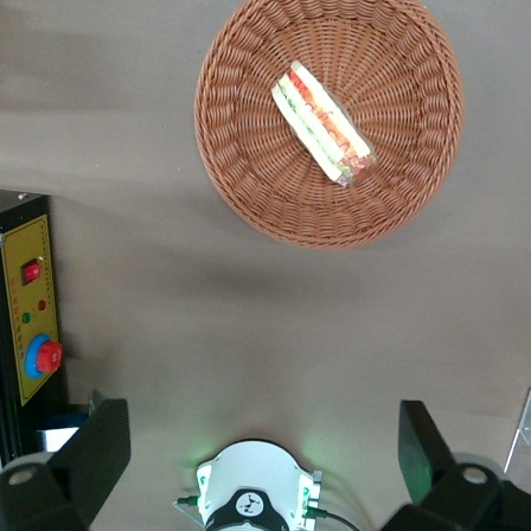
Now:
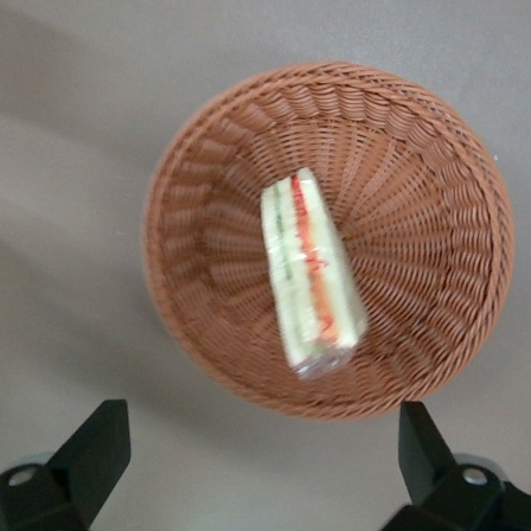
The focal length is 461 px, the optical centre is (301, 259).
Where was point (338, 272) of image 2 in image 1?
[341, 116]
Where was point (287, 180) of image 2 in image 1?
[285, 76]
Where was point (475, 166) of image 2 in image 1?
[408, 10]
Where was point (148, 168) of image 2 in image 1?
[183, 111]
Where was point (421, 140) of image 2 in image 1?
[366, 10]
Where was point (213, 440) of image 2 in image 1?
[297, 304]
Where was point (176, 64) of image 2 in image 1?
[178, 26]
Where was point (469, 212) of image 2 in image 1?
[418, 49]
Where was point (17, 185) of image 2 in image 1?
[94, 161]
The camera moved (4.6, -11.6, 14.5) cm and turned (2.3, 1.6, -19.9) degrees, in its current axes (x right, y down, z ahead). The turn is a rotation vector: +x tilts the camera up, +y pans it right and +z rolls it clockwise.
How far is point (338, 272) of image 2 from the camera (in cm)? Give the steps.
In image 1: (341, 116)
Lens distortion: small
Without the rotation = (341, 116) rotated by (-2.3, -1.6, 19.9) degrees = (370, 156)
Parallax in y = 156 − 272 = -116 px
Pixels from centre = 156 − 259 = -103 px
Depth = (focal length × move down − pixels from centre × move ahead) ÷ parallax = (461 × (-11.6) − (-103) × 14.5) ÷ (-116) = (-5347.6 − (-1493.5)) ÷ (-116) = -3854.1 ÷ (-116) = 33.2 cm
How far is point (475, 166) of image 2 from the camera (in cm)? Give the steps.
In image 1: (408, 10)
Lens distortion: small
Without the rotation = (408, 10) rotated by (-2.3, -1.6, 19.9) degrees = (466, 82)
Parallax in y = 82 − 166 = -84 px
Pixels from centre = 82 − 259 = -177 px
Depth = (focal length × move down − pixels from centre × move ahead) ÷ parallax = (461 × (-11.6) − (-177) × 14.5) ÷ (-84) = (-5347.6 − (-2566.5)) ÷ (-84) = -2781.1 ÷ (-84) = 33.1 cm
